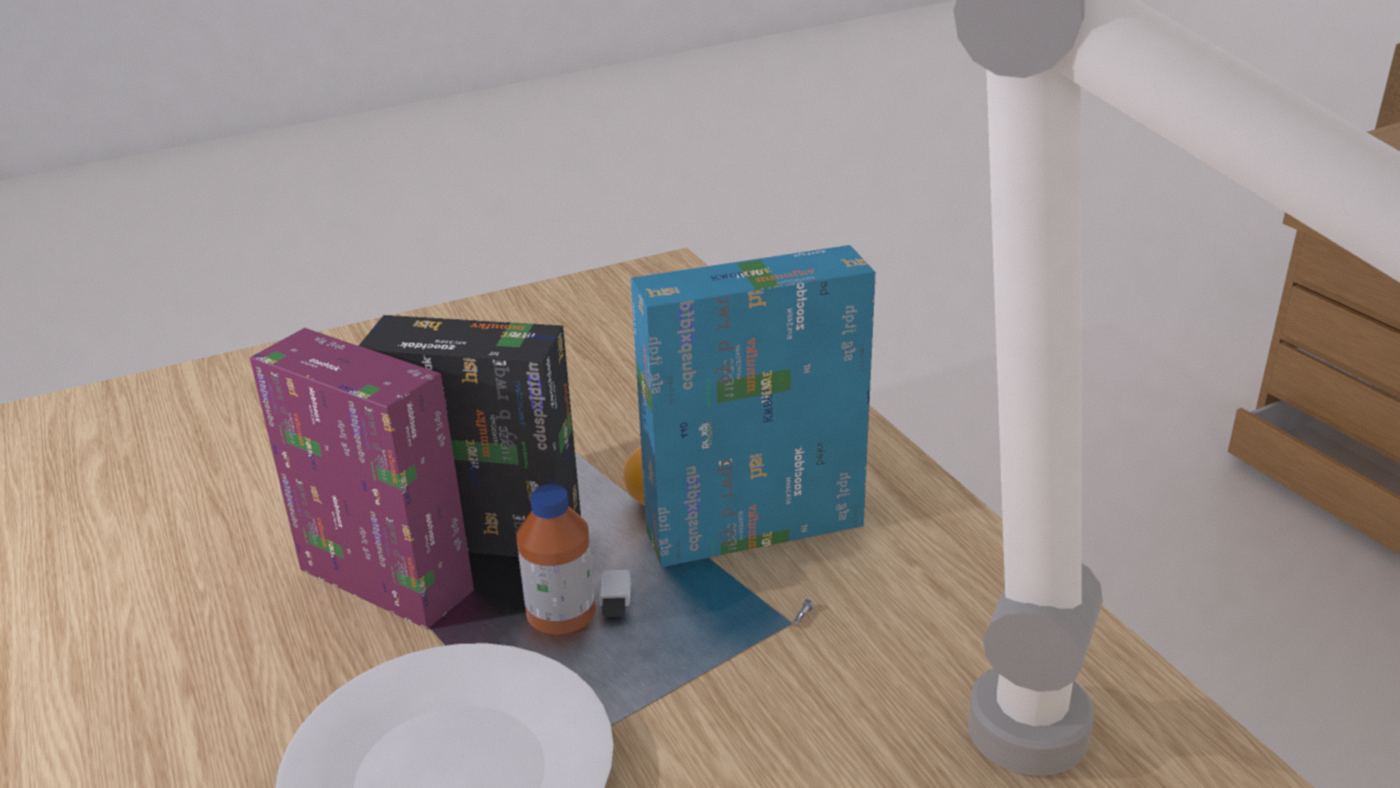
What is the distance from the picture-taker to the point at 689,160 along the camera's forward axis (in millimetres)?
3831

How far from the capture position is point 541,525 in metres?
1.06

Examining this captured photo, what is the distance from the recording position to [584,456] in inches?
52.43

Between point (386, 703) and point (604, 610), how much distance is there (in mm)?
196

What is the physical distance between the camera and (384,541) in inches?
42.54

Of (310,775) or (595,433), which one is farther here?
(595,433)

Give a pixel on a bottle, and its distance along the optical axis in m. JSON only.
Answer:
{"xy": [556, 564], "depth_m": 1.060}

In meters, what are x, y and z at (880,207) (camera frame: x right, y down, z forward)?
(0.488, -0.504, 3.492)

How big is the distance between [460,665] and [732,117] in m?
3.30

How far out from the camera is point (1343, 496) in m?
2.21

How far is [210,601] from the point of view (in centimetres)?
115.0

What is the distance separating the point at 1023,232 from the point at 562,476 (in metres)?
0.53

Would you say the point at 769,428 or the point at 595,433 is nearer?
the point at 769,428

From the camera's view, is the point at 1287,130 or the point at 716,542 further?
the point at 716,542

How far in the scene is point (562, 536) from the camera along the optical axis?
1.06 m

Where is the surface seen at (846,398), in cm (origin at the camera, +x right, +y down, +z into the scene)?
(12.9, 0.4, 113.4)

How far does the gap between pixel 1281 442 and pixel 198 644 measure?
1895 millimetres

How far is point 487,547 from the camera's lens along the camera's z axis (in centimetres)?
119.0
